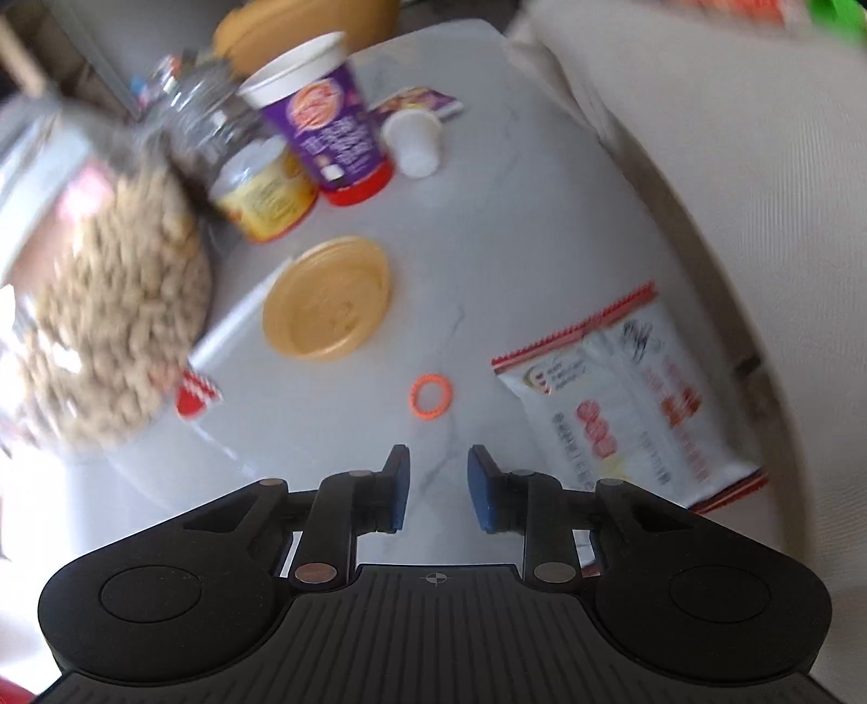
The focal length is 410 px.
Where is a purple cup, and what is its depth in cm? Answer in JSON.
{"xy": [325, 124], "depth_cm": 23.3}
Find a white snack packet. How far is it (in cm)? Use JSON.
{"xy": [628, 401], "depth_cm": 15.8}
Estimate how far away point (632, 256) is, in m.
0.198
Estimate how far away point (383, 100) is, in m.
0.371
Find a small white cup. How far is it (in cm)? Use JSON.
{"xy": [414, 141], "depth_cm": 26.7}
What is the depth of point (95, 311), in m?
0.191
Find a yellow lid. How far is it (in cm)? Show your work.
Position in the image: (328, 298)
Edges: (270, 345), (387, 259)
Size in the image = √((387 − 270)² + (345 − 259)²) = 145 px
Real size ≈ 8.6 cm
Distance from the camera = focal length × real size ÷ size in the image = 410 × 8.6 ÷ 145 = 24.3 cm
